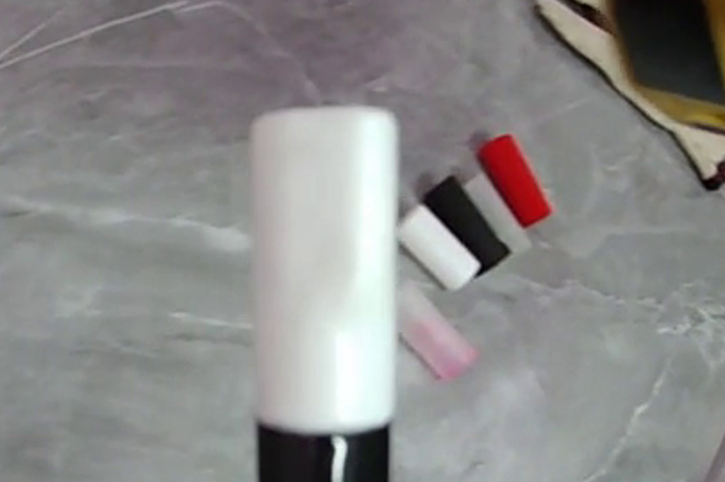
(1) To crop the white cap located at [325, 163] out of this picture while leaving the red cap located at [499, 156] in, which edge, left or right, should the crop come from?
Solution: left
(2) If you number the objects in this photo along a horizontal line so that the red cap located at [499, 156] gets a larger number than the white cap located at [325, 163], do you start counting from the right or left?
Solution: left
